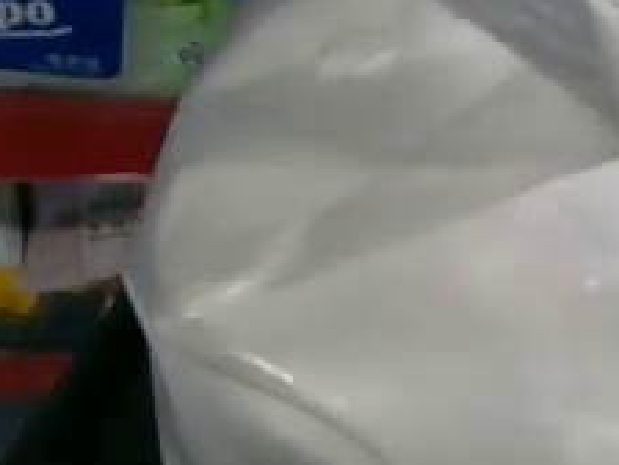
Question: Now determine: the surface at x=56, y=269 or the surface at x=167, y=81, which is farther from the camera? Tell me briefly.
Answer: I think the surface at x=56, y=269.

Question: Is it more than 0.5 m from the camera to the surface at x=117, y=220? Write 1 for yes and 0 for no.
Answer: 1

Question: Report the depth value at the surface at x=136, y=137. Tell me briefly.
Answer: It's 0.380 m away.

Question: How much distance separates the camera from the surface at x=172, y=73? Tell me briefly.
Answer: Its depth is about 0.348 m.

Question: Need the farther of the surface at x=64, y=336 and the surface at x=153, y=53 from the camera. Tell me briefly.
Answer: I'd go with the surface at x=64, y=336.

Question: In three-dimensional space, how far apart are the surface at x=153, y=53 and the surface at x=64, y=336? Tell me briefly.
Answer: Approximately 0.470 m.

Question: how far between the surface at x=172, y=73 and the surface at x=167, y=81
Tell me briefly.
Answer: Roughly 0.006 m.

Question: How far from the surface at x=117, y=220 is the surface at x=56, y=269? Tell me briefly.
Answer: Roughly 0.064 m.

